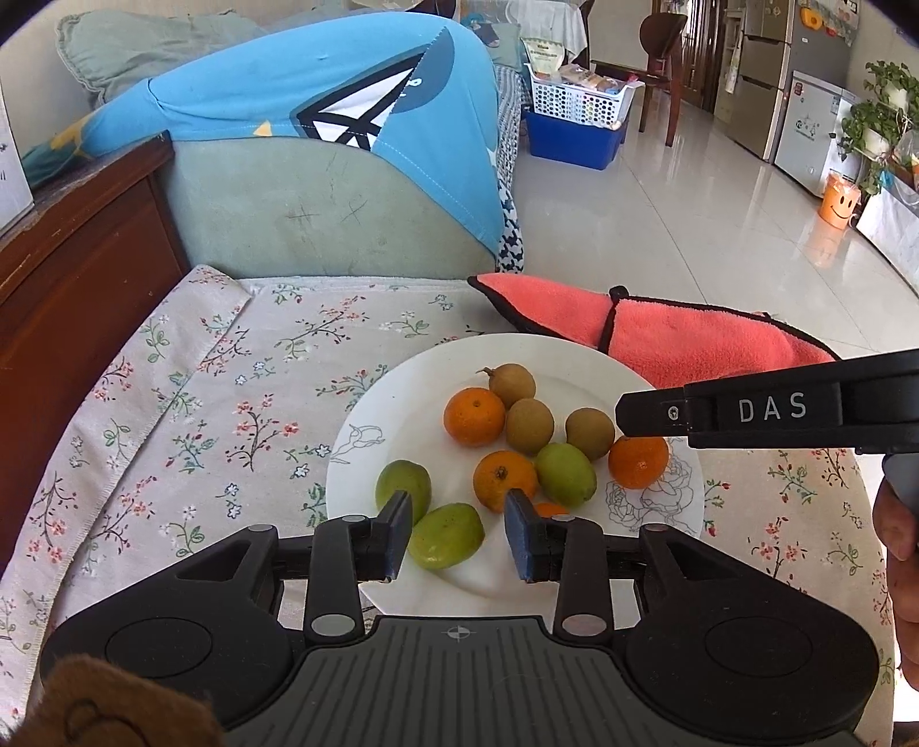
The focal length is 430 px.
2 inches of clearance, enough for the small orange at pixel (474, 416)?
yes
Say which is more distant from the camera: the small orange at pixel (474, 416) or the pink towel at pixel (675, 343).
Comparing the pink towel at pixel (675, 343) and the small orange at pixel (474, 416), the more distant object is the pink towel.
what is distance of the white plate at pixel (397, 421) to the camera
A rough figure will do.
The white plate at pixel (397, 421) has a depth from the camera of 10 inches.
